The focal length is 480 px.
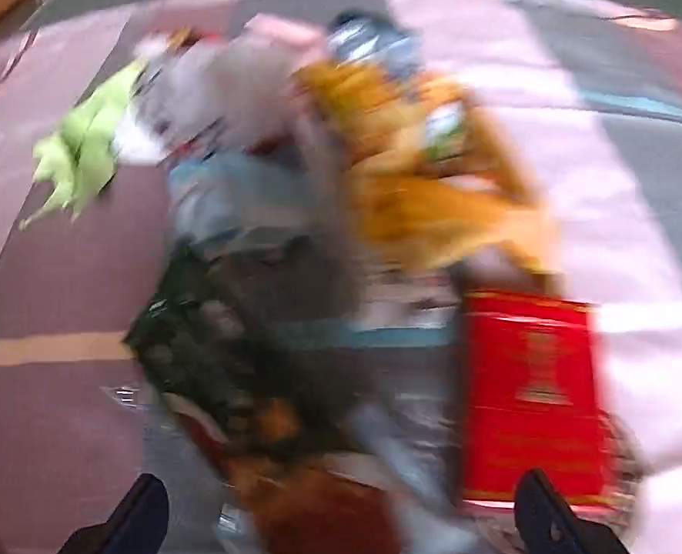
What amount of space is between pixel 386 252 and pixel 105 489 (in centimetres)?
14.5

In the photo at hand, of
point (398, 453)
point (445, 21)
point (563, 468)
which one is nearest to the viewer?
point (563, 468)

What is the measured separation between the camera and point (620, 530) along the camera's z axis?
145mm

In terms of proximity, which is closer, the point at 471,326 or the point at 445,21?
the point at 471,326

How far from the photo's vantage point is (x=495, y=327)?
18.1 cm

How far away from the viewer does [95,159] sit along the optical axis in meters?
0.250

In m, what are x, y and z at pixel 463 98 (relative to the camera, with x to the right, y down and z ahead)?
(0.051, -0.077, 0.187)

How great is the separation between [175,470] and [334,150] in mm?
138

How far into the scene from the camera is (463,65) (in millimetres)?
331

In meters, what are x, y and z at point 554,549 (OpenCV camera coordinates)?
(0.044, 0.054, 0.078)

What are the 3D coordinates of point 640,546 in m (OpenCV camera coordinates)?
(0.123, 0.104, 0.140)

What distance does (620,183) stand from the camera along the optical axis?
0.848ft

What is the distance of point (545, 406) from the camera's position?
0.158 metres

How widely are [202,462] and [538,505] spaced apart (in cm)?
12.9

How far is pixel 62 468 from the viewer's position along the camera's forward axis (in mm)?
165

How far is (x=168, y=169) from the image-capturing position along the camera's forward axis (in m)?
0.265

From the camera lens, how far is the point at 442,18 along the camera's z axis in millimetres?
387

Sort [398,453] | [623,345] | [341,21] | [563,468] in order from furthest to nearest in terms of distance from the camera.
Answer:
[341,21], [623,345], [398,453], [563,468]

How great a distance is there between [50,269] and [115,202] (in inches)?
2.14

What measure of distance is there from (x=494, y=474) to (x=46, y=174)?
0.893 ft

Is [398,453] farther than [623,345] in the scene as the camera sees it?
No

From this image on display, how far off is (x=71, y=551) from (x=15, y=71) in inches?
20.82

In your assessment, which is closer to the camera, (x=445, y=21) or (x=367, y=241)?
(x=367, y=241)
